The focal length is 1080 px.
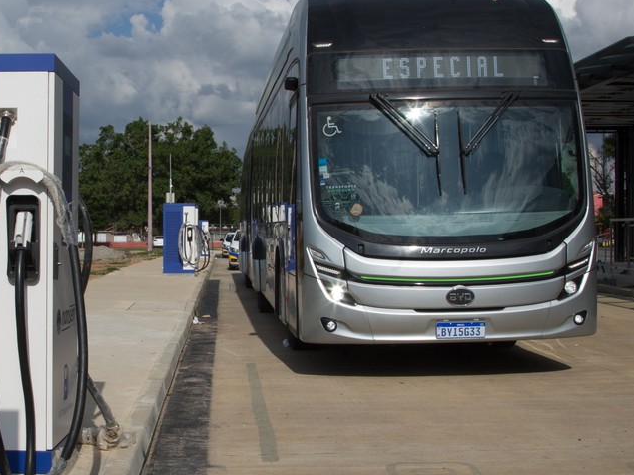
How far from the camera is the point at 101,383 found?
30.1 feet

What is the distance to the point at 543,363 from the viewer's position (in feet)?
39.2

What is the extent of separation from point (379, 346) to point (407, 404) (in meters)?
3.93

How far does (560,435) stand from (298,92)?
479cm

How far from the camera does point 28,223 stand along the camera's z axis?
17.5 ft

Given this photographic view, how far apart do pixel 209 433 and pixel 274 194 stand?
7221mm

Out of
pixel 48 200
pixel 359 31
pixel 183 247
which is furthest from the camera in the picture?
pixel 183 247

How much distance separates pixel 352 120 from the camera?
35.2 feet

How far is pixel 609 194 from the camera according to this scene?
48336 millimetres

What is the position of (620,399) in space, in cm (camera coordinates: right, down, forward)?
(248, 136, 950)

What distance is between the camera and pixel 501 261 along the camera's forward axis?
1033cm

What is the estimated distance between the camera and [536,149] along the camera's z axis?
10705 millimetres

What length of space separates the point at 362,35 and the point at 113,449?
18.8ft

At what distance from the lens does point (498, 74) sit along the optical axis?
1080 cm

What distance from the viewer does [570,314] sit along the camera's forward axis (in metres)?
10.6

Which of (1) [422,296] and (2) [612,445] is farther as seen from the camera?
(1) [422,296]

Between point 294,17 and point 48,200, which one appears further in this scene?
point 294,17

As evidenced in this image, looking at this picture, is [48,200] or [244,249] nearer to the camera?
[48,200]

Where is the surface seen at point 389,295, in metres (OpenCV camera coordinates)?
(0.65, 0.54, 10.27)

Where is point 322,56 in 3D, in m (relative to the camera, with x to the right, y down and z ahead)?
(0.04, -1.79, 10.90)

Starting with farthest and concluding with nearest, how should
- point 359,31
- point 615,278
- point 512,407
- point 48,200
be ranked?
point 615,278 → point 359,31 → point 512,407 → point 48,200

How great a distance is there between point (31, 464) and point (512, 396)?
18.1 feet

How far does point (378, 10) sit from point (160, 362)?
416 cm
